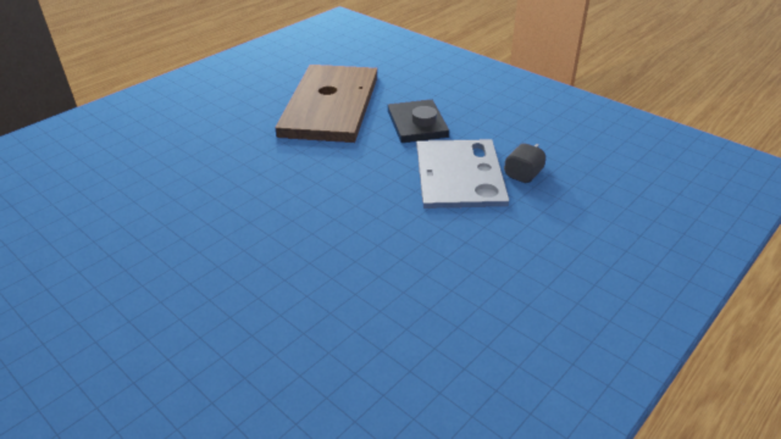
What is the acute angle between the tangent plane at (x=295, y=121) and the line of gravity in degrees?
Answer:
90 degrees
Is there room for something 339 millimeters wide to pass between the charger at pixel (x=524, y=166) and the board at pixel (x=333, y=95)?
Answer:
no
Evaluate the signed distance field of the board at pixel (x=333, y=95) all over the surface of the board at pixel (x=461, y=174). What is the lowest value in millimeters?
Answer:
93 millimeters
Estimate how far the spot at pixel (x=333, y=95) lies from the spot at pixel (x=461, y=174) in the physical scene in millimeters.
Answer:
286 millimeters
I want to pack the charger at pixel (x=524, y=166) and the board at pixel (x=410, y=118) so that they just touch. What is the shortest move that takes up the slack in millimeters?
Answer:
113 millimeters
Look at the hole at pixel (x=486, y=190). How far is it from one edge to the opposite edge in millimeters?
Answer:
31 millimeters
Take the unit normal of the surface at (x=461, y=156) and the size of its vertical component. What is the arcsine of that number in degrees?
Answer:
90 degrees
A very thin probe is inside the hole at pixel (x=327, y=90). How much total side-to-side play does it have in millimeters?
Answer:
32 millimeters
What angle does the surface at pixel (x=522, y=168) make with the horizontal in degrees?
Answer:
89 degrees
